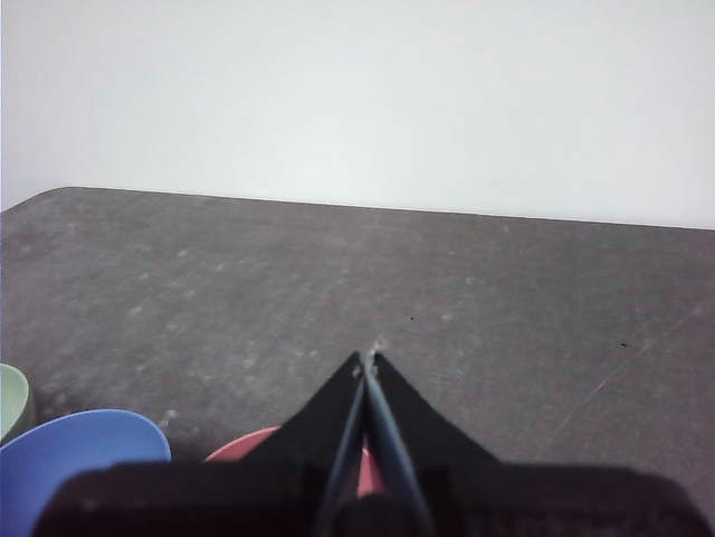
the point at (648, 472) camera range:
40.5 cm
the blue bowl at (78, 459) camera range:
40.2 cm
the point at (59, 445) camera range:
39.4 cm
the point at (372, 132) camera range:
79.5 cm
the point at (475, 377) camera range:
50.6 cm
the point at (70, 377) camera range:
53.3 cm
